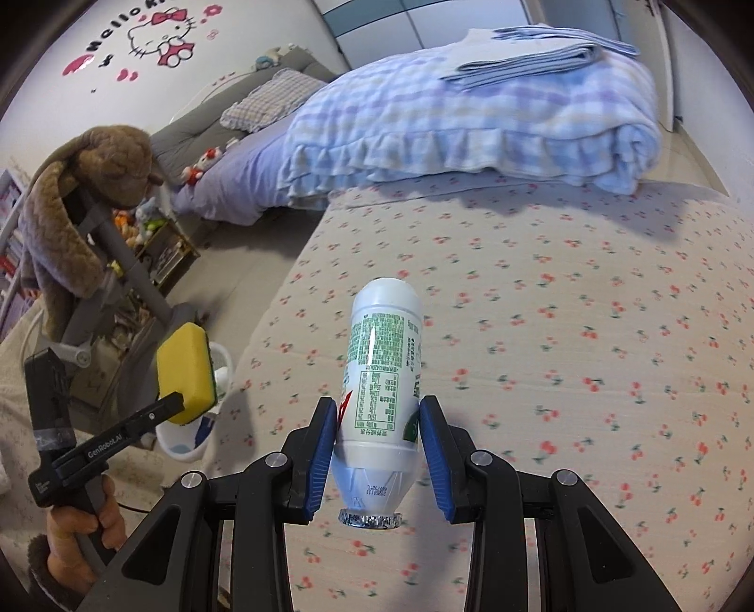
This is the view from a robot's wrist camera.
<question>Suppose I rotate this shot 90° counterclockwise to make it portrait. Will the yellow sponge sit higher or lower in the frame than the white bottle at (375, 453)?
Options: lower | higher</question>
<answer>lower</answer>
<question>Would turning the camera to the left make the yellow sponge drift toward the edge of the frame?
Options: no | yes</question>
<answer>no</answer>
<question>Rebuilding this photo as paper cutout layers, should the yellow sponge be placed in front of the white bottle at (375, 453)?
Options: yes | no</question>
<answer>no</answer>
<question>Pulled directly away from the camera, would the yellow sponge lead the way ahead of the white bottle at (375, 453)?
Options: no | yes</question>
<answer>yes</answer>
